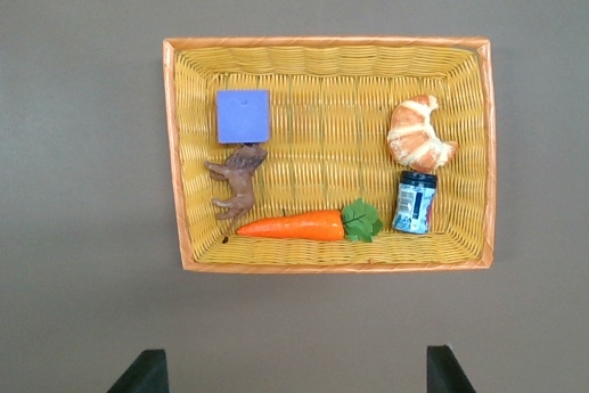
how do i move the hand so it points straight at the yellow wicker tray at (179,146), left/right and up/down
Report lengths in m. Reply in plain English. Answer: Aiming the tool tip at the yellow wicker tray without moving forward requires 0.166 metres to the left and 0.073 metres up.
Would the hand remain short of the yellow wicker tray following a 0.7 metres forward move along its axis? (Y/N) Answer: N
